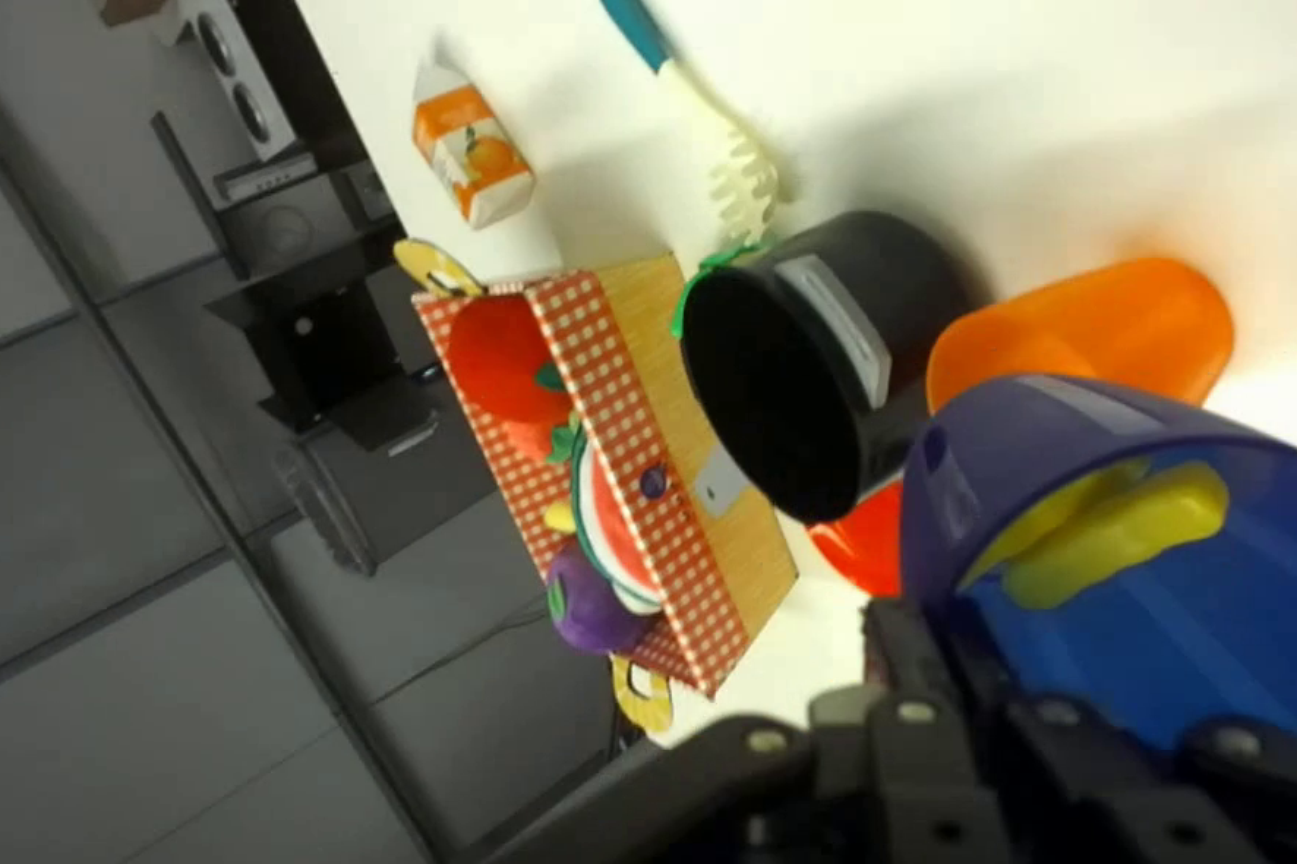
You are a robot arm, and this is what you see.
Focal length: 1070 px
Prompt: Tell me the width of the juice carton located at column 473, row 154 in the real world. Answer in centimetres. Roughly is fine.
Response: 5 centimetres.

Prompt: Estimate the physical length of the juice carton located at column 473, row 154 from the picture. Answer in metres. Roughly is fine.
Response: 0.11 metres.

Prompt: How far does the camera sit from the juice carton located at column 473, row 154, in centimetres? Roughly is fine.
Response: 67 centimetres.

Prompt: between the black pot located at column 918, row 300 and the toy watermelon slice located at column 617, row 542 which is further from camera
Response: The toy watermelon slice.

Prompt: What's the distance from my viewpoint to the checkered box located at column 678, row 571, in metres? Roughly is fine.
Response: 0.60 metres.

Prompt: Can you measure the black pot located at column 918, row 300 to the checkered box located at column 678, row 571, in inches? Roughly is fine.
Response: 10 inches.

